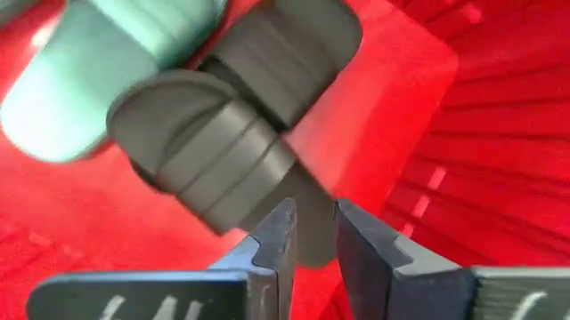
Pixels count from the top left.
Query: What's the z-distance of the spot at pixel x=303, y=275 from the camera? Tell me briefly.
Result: 318 mm from the camera.
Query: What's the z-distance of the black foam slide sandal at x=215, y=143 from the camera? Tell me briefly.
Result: 221 mm from the camera.
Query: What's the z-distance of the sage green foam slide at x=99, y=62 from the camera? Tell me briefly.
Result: 248 mm from the camera.
